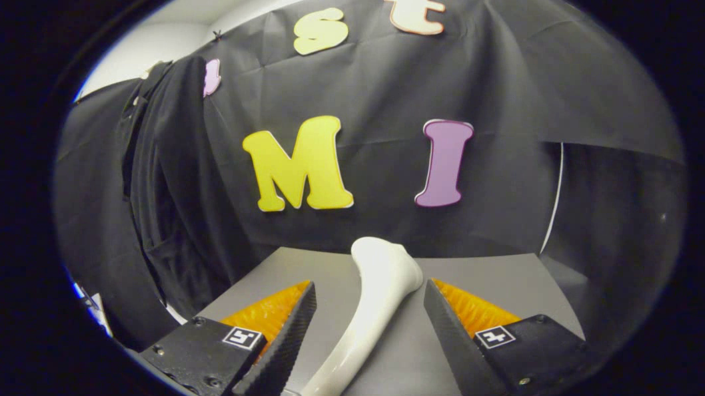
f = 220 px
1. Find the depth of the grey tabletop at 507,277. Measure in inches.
10 inches
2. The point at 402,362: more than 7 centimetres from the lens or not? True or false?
true
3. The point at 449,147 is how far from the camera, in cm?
56 centimetres
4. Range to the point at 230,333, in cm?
6 centimetres
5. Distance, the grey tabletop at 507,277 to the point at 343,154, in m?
0.51 metres
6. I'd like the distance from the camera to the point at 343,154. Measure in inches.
23 inches
